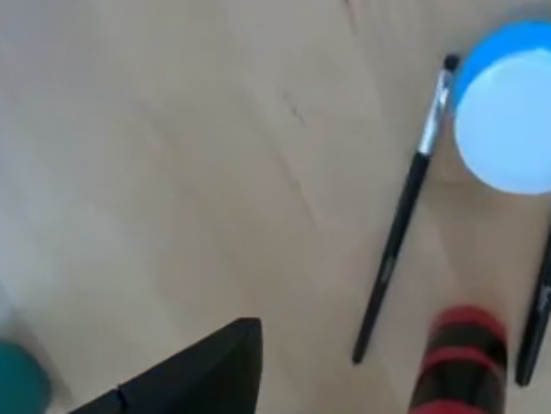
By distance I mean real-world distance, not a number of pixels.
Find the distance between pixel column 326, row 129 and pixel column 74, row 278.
approximately 6.3 inches
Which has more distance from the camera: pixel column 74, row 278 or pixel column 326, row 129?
pixel column 74, row 278
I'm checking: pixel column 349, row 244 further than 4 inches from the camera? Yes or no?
yes
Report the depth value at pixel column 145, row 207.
approximately 10.9 inches
